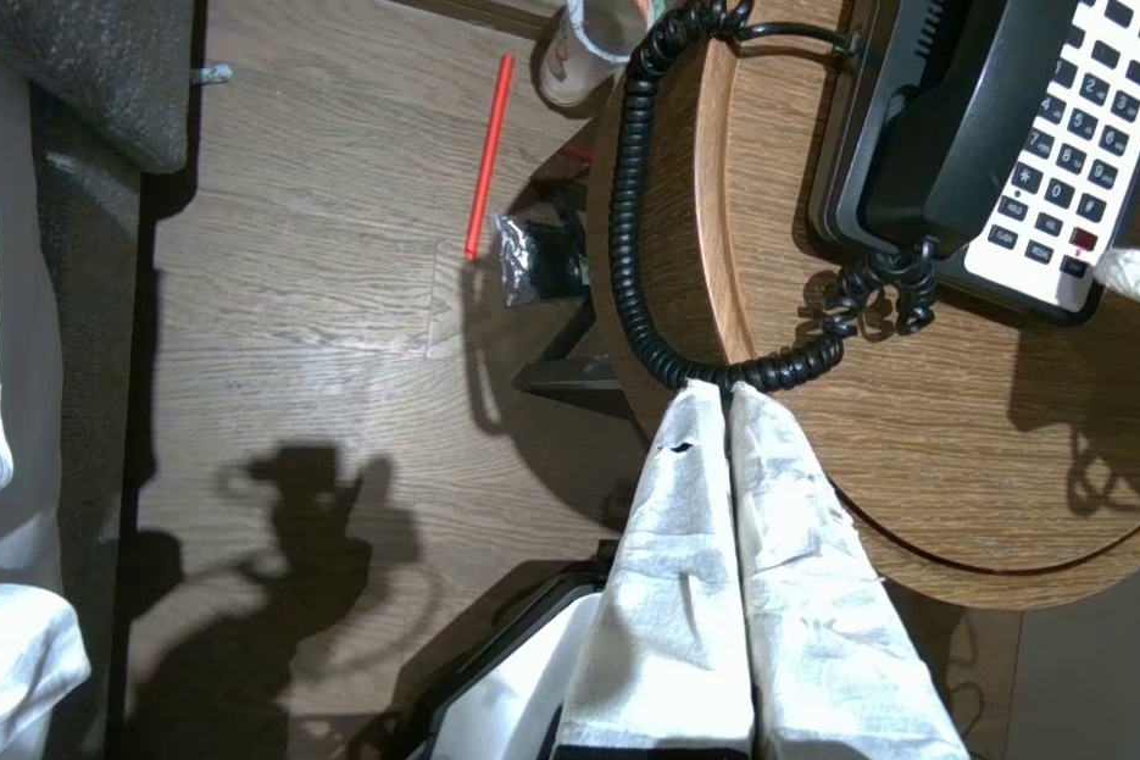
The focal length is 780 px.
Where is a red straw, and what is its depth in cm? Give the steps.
Pixel: (488, 160)
Opposite edges: (469, 260), (508, 54)
Apparent size = √((508 − 469)² + (260 − 54)²) = 210 px
True size ≈ 24.1 cm
Distance = focal length × true size ÷ apparent size = 780 × 24.1 ÷ 210 = 89.5 cm
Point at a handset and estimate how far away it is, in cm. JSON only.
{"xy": [952, 122], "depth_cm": 29.0}
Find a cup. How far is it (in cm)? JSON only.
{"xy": [587, 50], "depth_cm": 74.1}
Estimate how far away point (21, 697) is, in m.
0.311
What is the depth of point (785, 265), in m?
0.343
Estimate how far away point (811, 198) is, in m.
0.336
